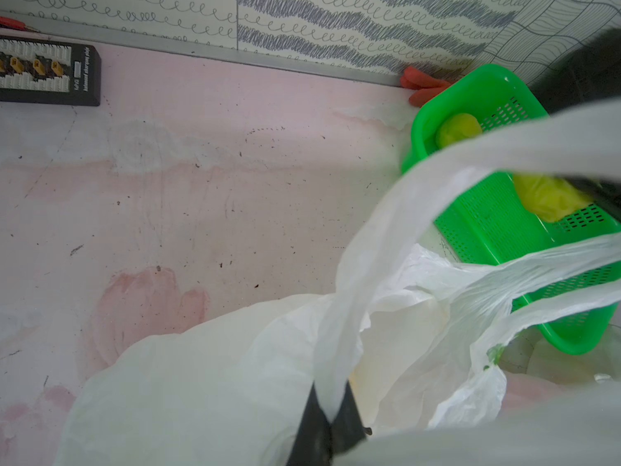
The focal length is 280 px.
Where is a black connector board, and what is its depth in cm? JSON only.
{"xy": [52, 72], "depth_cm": 31.8}
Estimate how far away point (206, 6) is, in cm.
37.1
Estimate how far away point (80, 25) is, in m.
0.37
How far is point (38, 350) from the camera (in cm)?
27.3
